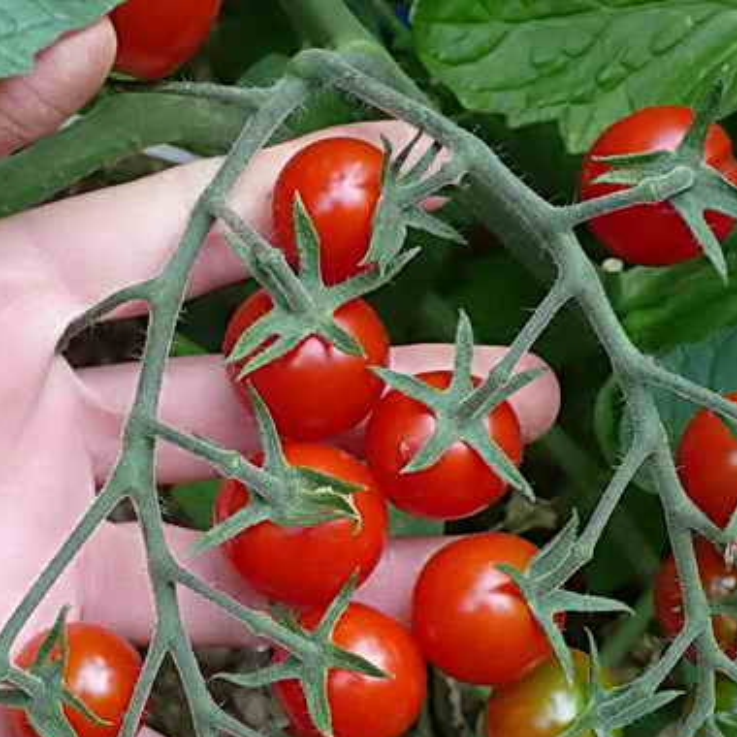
- What's the cherry tomato at pixel x=309, y=545's width, in m?
- around 0.026 m
- The cherry tomato at pixel x=309, y=545 — depth, in m?
- around 0.338 m
